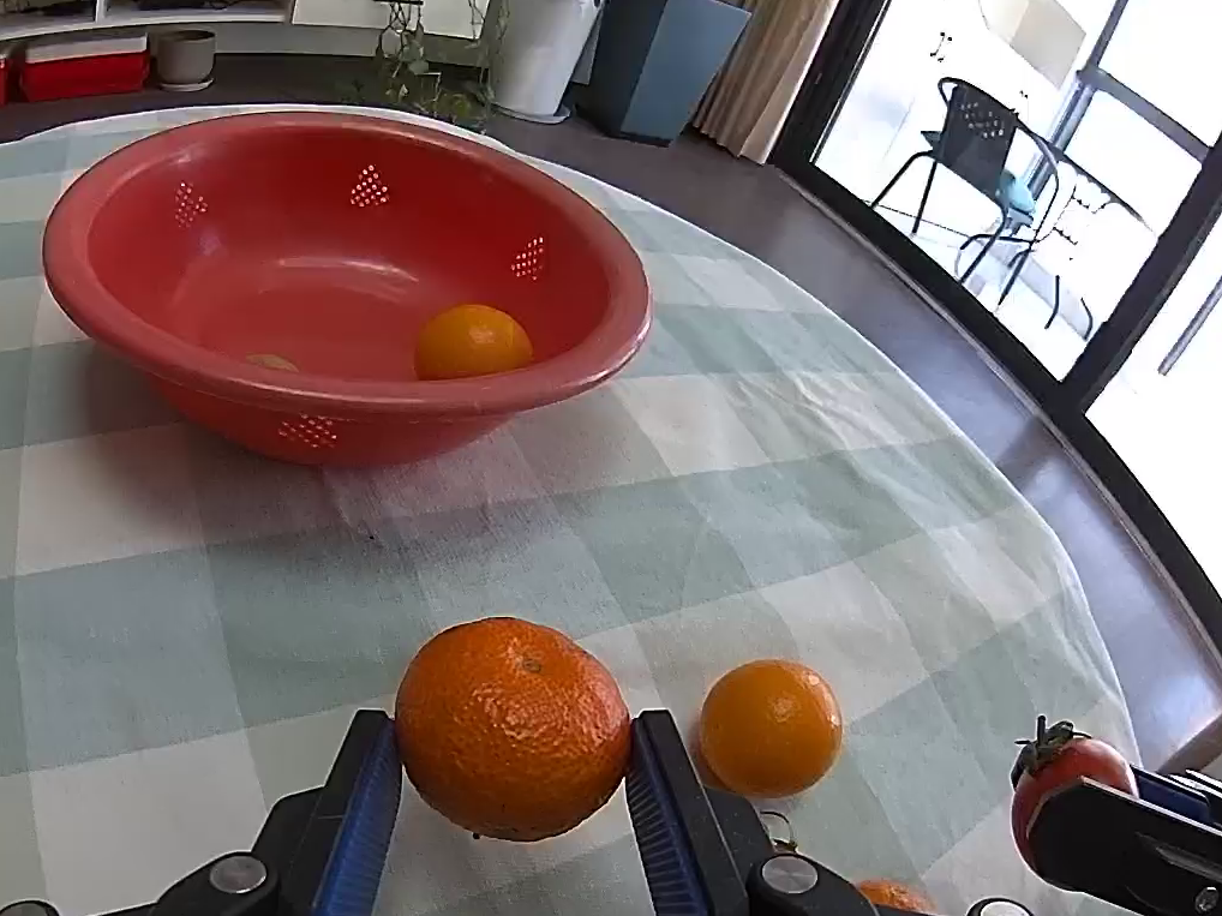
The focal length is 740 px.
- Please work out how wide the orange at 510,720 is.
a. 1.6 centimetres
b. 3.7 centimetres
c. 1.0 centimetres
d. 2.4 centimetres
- b
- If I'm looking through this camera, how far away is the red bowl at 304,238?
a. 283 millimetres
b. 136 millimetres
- a
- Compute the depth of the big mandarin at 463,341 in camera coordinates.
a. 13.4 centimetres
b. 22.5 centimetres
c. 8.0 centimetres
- b
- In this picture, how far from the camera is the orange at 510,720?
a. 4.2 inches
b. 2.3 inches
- a
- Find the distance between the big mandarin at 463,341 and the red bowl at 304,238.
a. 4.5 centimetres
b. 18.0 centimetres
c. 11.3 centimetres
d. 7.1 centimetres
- c
